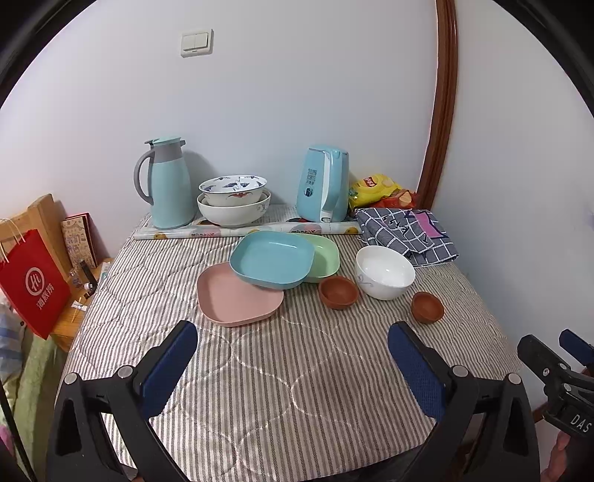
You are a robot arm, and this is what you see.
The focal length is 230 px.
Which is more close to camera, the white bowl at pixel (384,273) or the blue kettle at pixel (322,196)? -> the white bowl
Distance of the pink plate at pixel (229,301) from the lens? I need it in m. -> 0.378 metres
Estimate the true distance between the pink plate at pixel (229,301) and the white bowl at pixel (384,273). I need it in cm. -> 30.4 centimetres
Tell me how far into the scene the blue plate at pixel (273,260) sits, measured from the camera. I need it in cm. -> 42.3 centimetres
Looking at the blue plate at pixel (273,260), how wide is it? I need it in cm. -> 14.4 centimetres
